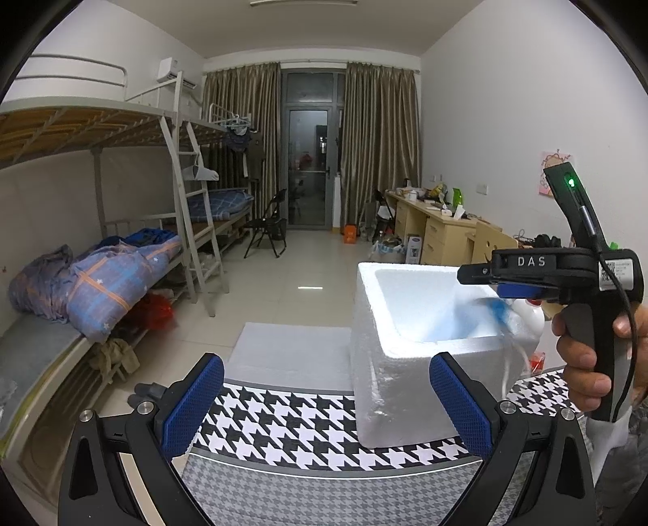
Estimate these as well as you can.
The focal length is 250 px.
Between the foam box at (x=389, y=364) and the surface at (x=120, y=209), the one lying at greater depth is the surface at (x=120, y=209).
In this photo, of the houndstooth cloth at (x=308, y=421) and the surface at (x=461, y=215), the one closer to the camera is the houndstooth cloth at (x=308, y=421).
Seen from the camera, the surface at (x=259, y=196) lies at a depth of 3.50 m.
Measured point to point, the surface at (x=461, y=215) and the houndstooth cloth at (x=308, y=421) are 1.89 m apart.
The 3D distance between the foam box at (x=389, y=364) and the surface at (x=387, y=382) comes to 0.02 m.
